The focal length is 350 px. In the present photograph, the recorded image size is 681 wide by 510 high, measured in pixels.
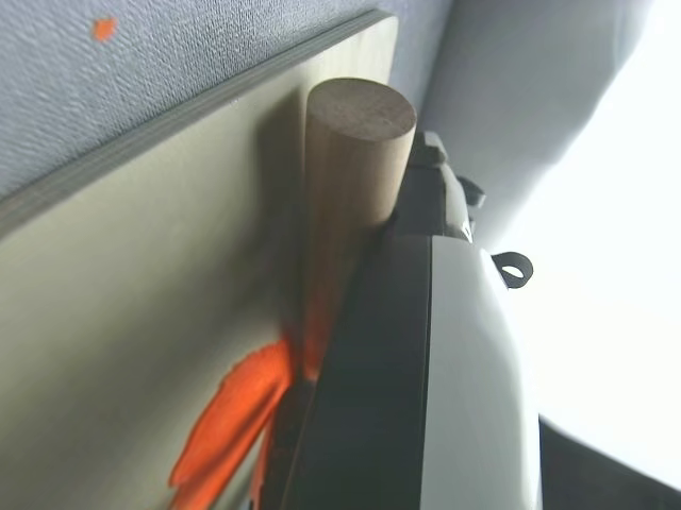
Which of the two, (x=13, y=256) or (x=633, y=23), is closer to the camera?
(x=13, y=256)

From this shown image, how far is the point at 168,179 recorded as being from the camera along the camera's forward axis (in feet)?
0.20

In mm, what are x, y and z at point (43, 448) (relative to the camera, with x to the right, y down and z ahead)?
(-58, 32, 61)

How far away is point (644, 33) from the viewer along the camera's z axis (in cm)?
17.2

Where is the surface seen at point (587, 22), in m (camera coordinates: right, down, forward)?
(0.114, -0.127, 0.175)

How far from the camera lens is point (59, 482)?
6.8cm

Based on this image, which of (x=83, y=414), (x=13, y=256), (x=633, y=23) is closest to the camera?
(x=13, y=256)

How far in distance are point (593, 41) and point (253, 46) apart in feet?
0.63

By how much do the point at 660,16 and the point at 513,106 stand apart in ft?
0.25

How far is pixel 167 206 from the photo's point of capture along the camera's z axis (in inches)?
2.55

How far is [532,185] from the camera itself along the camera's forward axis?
0.784 feet

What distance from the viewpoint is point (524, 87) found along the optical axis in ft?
0.67

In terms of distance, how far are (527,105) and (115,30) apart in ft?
0.71

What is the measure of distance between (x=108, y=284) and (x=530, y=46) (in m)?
0.22

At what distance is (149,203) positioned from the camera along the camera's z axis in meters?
0.06

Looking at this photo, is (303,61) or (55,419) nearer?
(55,419)

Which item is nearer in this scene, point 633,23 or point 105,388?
point 105,388

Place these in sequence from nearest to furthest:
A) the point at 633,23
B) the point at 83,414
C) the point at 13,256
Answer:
1. the point at 13,256
2. the point at 83,414
3. the point at 633,23

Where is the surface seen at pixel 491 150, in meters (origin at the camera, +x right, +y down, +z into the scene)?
(0.083, -0.080, 0.231)

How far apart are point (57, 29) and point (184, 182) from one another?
2.8 centimetres

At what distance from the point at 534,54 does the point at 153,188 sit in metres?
0.21

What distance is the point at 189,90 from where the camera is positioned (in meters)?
0.06

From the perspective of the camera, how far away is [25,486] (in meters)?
0.06
